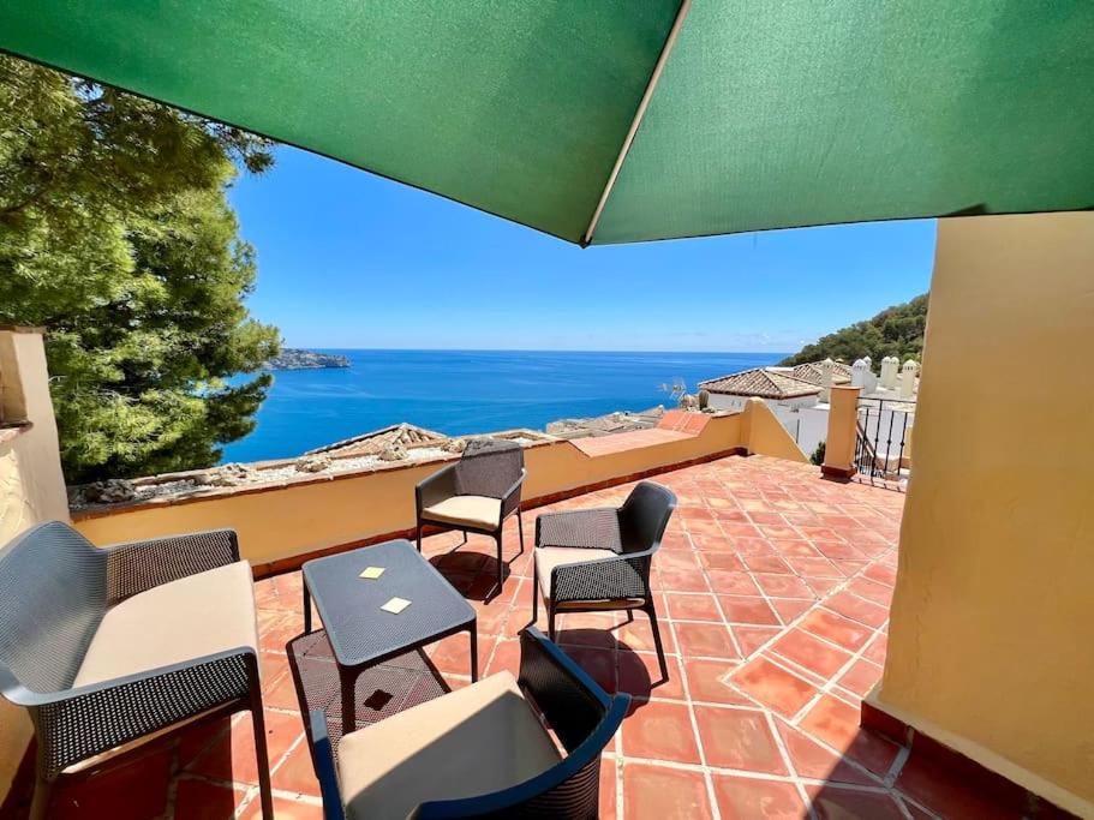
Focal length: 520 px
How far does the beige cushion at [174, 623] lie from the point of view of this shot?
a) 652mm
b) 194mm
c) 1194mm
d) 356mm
c) 1194mm
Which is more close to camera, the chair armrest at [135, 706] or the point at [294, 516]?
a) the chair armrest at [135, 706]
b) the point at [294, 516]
a) the chair armrest at [135, 706]
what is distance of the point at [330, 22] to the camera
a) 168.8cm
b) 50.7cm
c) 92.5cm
c) 92.5cm
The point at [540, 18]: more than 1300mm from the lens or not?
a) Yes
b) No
b) No
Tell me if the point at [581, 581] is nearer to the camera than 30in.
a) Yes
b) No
b) No
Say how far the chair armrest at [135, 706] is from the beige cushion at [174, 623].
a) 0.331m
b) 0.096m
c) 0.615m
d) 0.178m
d) 0.178m
